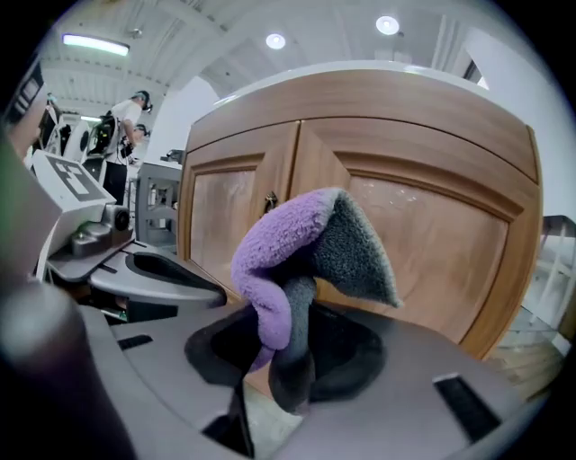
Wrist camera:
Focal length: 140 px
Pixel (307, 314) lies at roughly 0.081 metres from the camera.
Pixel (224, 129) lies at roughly 0.172 metres from the camera.
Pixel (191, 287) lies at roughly 0.090 metres from the camera.
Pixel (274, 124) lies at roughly 0.131 metres from the camera.
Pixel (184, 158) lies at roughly 0.242 metres from the camera.
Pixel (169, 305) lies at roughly 0.065 metres from the camera.
